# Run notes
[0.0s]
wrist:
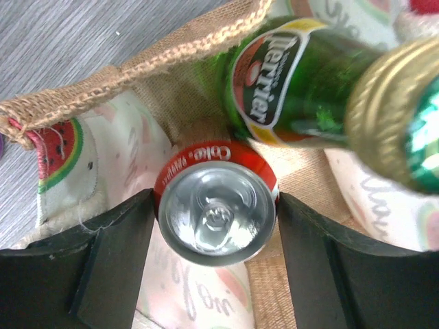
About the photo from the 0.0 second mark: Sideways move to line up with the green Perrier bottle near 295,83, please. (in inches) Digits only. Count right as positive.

1.0

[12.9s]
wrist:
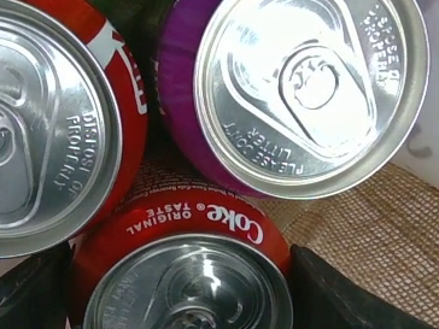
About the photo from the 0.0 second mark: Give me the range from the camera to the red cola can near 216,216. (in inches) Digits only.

4.8

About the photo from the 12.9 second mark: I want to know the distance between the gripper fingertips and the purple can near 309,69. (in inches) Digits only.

2.9

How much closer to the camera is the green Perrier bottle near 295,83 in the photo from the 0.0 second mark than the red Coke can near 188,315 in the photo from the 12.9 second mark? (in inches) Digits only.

1.2

